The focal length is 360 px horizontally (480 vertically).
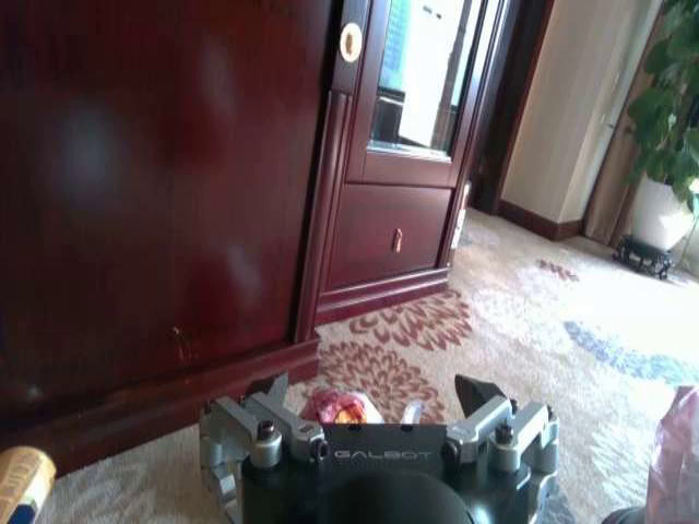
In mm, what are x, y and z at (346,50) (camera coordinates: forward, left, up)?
(560, 13, 253)

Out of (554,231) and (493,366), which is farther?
(554,231)

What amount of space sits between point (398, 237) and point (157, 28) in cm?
72.8

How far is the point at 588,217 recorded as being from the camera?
8.934 ft

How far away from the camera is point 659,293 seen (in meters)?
1.918

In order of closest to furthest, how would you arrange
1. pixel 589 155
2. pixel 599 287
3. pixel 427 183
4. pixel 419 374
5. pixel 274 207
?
1. pixel 274 207
2. pixel 419 374
3. pixel 427 183
4. pixel 599 287
5. pixel 589 155

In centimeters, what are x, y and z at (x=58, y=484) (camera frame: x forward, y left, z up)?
(46.2, 38.9, -21.6)

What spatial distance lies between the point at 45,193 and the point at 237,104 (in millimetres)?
230

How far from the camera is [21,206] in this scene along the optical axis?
372 millimetres

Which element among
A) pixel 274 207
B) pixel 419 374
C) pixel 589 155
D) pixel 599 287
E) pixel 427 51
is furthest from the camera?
pixel 589 155

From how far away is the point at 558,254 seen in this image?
206.1 centimetres

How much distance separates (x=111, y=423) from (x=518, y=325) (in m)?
1.113

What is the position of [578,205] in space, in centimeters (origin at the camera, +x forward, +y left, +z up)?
(252.3, -159.5, 31.5)

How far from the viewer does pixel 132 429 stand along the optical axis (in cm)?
51.7

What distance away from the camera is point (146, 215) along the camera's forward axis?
456mm

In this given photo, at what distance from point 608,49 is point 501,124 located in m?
0.643

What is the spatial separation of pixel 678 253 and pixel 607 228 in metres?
0.536

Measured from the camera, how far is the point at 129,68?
15.57 inches

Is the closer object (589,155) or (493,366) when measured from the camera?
(493,366)

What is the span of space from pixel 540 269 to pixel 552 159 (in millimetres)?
855

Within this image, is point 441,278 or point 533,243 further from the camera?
point 533,243

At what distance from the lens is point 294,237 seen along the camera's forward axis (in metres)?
0.628

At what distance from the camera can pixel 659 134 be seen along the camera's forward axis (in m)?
2.161
